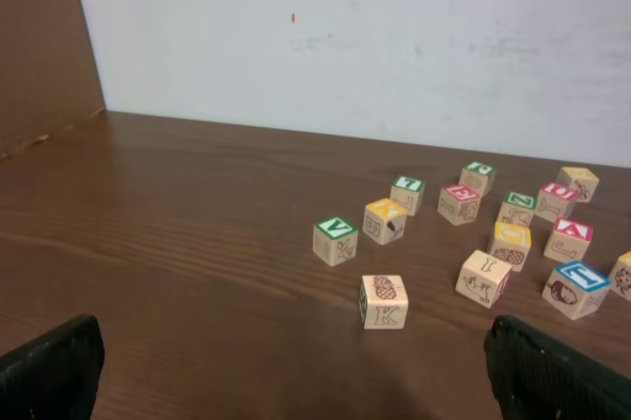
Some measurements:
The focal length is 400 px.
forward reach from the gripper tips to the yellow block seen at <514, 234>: 236 millimetres
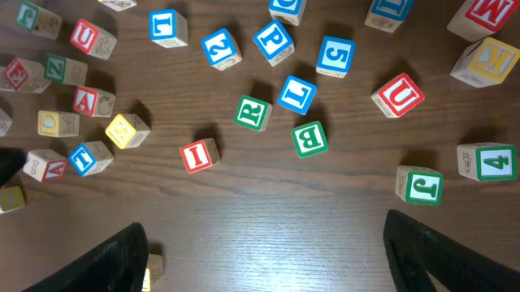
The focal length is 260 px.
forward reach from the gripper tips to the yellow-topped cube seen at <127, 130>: 203 millimetres
